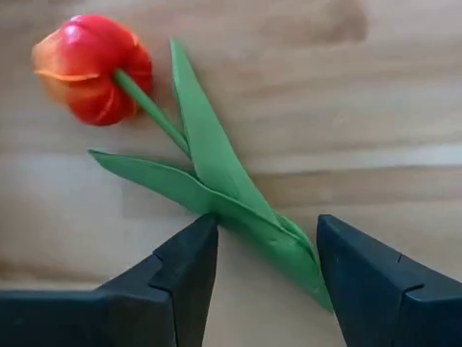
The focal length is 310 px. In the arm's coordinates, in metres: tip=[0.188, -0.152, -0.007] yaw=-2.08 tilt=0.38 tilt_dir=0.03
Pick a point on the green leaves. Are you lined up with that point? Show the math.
Green leaves: pixel (212, 165)
Where the gripper would land: (271, 230)
Gap right in the image: about -0.020 m
Gap up in the image: about 0.023 m
Image right, in the arm's axes = (cos(yaw), sin(yaw)) = (cos(-2.08), sin(-2.08)) = (-0.487, -0.873)
Image up, in the arm's axes = (-sin(yaw), cos(yaw)) = (0.873, -0.487)
Move = gap right * image right + gap up * image up = -0.020 * (-0.487, -0.873) + 0.023 * (0.873, -0.487) = (0.030, 0.006) m
Target = tip + move = (0.188, -0.152) + (0.030, 0.006) = (0.218, -0.146) m
Distance to move = sqrt(0.030^2 + 0.006^2) = 0.031 m
Lined up (within 0.02 m)? 0.031 >= 0.02, so no
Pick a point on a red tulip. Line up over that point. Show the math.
Red tulip: pixel (90, 66)
Where the gripper would land: (271, 230)
Gap right in the image: about -0.053 m
Gap up in the image: about 0.054 m
Image right, in the arm's axes = (cos(yaw), sin(yaw)) = (cos(-2.08), sin(-2.08)) = (-0.487, -0.873)
Image up, in the arm's axes = (-sin(yaw), cos(yaw)) = (0.873, -0.487)
Move = gap right * image right + gap up * image up = -0.053 * (-0.487, -0.873) + 0.054 * (0.873, -0.487) = (0.073, 0.020) m
Target = tip + move = (0.188, -0.152) + (0.073, 0.020) = (0.261, -0.132) m
Distance to move = sqrt(0.073^2 + 0.020^2) = 0.076 m
Lined up before moving (within 0.02 m)? 0.076 >= 0.02, so no
